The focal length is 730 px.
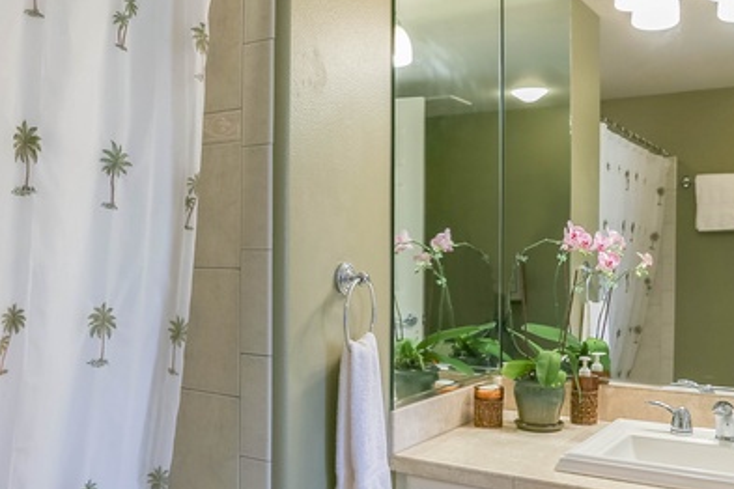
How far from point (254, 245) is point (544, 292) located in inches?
45.6

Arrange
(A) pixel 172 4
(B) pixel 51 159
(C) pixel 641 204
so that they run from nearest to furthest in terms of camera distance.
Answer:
(B) pixel 51 159 → (A) pixel 172 4 → (C) pixel 641 204

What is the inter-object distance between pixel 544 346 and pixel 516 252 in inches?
12.4

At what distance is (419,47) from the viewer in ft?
6.76

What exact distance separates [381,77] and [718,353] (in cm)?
121

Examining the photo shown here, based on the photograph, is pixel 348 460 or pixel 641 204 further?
pixel 641 204

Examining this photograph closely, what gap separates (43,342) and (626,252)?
166cm

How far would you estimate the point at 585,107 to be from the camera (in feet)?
7.59

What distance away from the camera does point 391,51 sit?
6.09 feet

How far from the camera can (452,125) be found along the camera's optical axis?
222 cm

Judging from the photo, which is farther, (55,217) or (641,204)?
(641,204)

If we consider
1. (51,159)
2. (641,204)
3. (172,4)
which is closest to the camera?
(51,159)

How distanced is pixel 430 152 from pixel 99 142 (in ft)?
3.46

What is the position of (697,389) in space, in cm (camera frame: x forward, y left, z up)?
(208, -93, -41)

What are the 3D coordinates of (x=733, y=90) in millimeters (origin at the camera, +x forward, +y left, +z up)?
(2088, -1023, 429)

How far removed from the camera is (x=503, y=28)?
94.7 inches

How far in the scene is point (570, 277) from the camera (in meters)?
2.30

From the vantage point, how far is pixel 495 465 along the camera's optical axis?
1.72 meters

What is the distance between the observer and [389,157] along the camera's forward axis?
6.01ft

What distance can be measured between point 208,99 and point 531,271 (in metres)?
1.23

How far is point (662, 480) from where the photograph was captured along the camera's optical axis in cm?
156

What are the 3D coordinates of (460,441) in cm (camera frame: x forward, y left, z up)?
(195, -25, -53)
